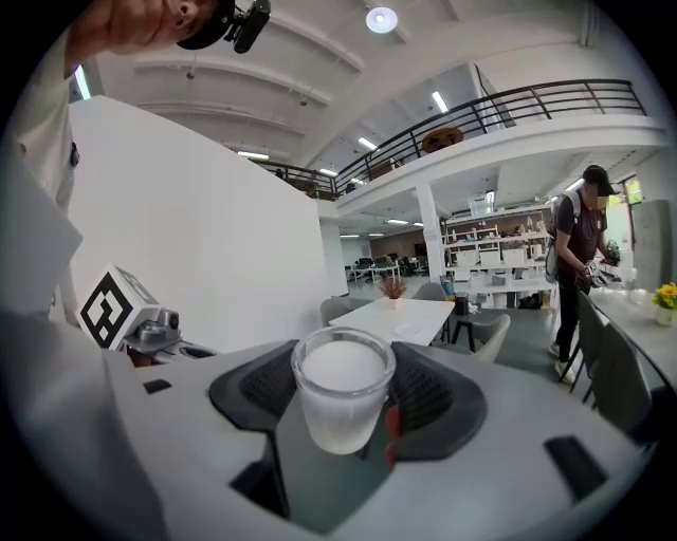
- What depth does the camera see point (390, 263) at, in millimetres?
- Somewhere near 6607 mm.
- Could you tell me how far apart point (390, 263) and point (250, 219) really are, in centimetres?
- Looks like 598.1 cm.
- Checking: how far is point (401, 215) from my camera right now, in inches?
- Approximately 227.1 in.
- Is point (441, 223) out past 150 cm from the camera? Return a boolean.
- true
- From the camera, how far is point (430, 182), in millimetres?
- Somewhere near 2547 mm.
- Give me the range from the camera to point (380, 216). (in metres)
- Maybe 5.693 m.
